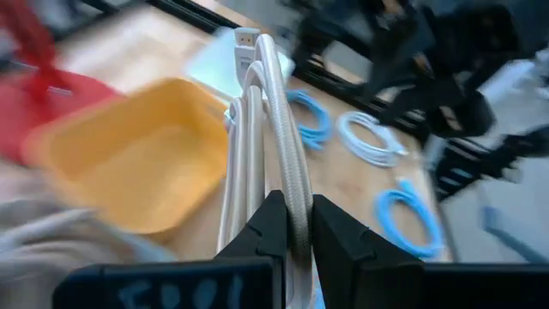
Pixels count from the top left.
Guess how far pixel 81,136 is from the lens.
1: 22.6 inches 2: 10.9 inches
2
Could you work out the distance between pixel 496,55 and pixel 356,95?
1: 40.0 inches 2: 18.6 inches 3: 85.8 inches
2
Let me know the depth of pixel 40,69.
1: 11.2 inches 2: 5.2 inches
1
